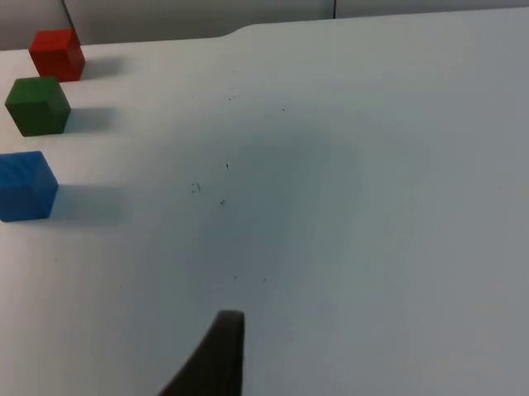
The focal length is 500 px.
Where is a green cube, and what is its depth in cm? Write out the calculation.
Location: (37, 106)
Endpoints: (34, 78), (40, 134)
Size in pixels = √((40 - 34)² + (134 - 78)²) = 56 px
True size ≈ 6.7 cm
Distance = focal length · true size / size in pixels = 500 · 6.7 / 56 = 59.8 cm
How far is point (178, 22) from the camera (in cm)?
78.5
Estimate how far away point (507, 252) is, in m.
0.459
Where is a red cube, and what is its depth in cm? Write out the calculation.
Location: (57, 54)
Endpoints: (32, 57), (83, 54)
Size in pixels = √((83 - 32)² + (57 - 54)²) = 51 px
True size ≈ 6.6 cm
Distance = focal length · true size / size in pixels = 500 · 6.6 / 51 = 64.7 cm
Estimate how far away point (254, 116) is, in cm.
61.0
